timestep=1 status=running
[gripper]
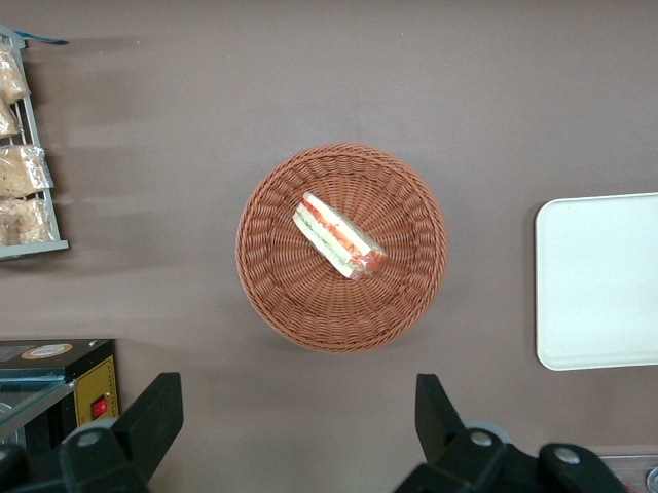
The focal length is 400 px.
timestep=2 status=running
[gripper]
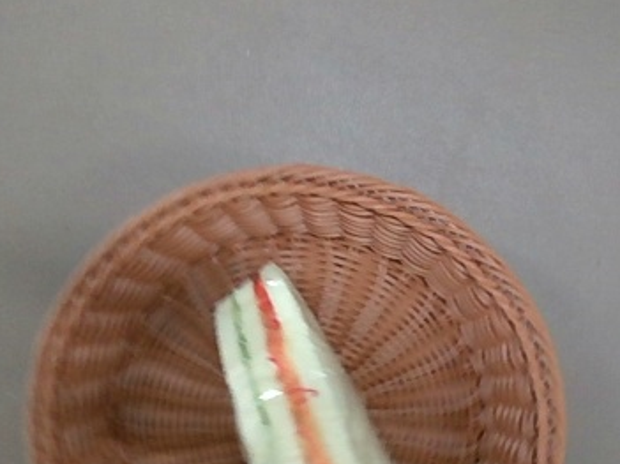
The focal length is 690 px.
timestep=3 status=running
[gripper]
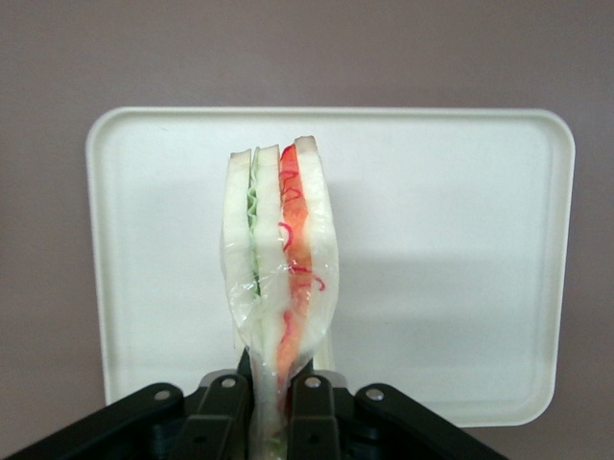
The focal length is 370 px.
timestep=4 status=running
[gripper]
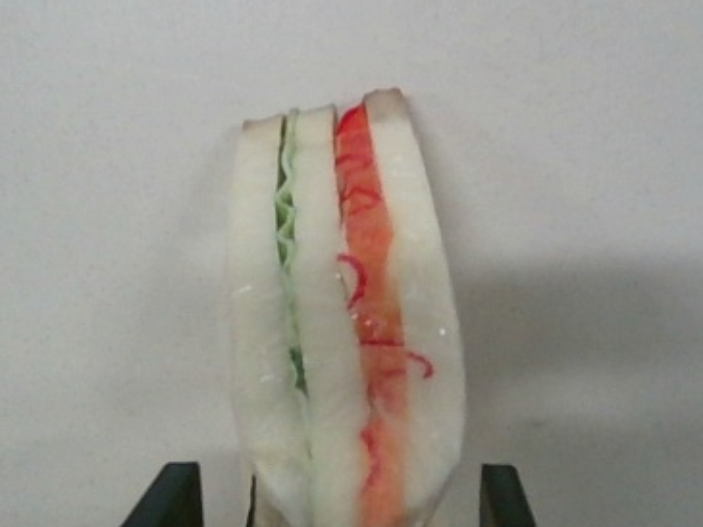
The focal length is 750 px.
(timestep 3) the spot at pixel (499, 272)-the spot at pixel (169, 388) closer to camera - The spot at pixel (169, 388)
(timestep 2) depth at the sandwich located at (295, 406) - 318 mm
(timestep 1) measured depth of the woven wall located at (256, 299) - 564 mm
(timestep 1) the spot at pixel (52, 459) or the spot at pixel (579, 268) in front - The spot at pixel (52, 459)
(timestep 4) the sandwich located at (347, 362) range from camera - 154 mm
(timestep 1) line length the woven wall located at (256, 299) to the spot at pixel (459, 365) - 332 mm
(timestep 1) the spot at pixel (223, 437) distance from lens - 644 mm
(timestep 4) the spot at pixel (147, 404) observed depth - 228 mm
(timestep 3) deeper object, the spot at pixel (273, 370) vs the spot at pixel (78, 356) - The spot at pixel (78, 356)
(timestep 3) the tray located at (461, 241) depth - 309 mm
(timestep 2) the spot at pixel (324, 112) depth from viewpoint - 411 mm
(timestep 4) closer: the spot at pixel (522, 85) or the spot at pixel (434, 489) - The spot at pixel (434, 489)
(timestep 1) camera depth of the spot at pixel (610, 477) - 90 mm
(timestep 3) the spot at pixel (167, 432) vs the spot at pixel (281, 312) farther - The spot at pixel (281, 312)
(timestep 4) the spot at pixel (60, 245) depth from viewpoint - 222 mm
